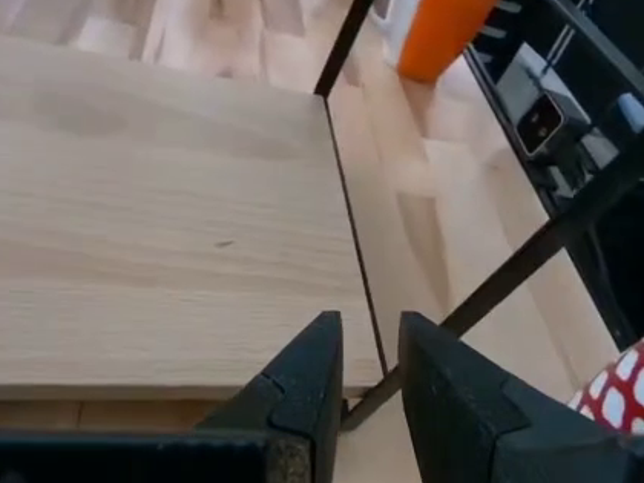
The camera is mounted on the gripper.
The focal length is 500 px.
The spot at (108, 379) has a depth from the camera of 17 centimeters.
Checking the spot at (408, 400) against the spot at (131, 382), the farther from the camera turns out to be the spot at (131, 382).
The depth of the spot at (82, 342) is 17 centimeters.
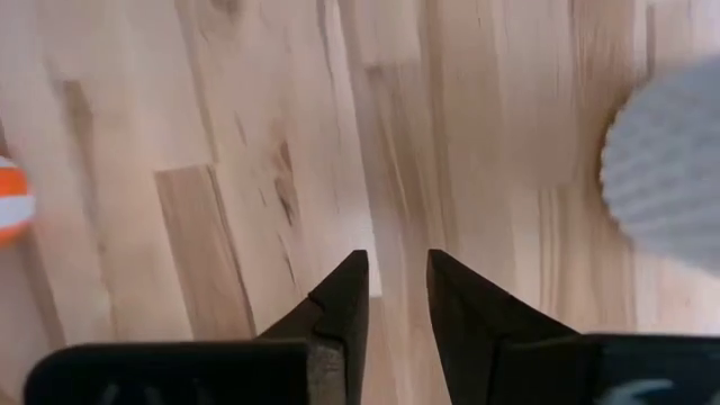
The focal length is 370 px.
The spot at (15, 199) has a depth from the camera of 21 centimeters.
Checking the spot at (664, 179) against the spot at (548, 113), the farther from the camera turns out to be the spot at (548, 113).
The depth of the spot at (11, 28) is 22 centimeters.
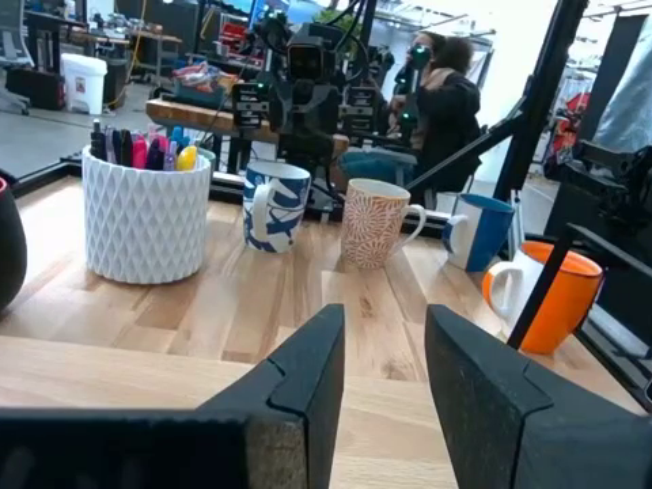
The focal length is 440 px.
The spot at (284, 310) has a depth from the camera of 46 centimeters.
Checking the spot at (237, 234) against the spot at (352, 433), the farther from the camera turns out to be the spot at (237, 234).
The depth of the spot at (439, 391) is 9 centimeters.
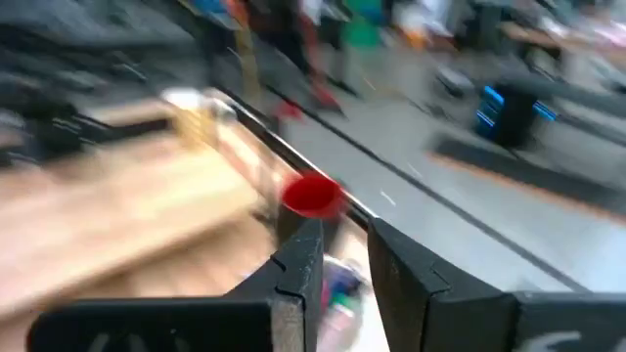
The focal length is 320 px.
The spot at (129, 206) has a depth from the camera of 45 centimeters.
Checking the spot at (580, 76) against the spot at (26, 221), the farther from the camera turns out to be the spot at (580, 76).
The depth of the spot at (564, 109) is 329 centimeters.
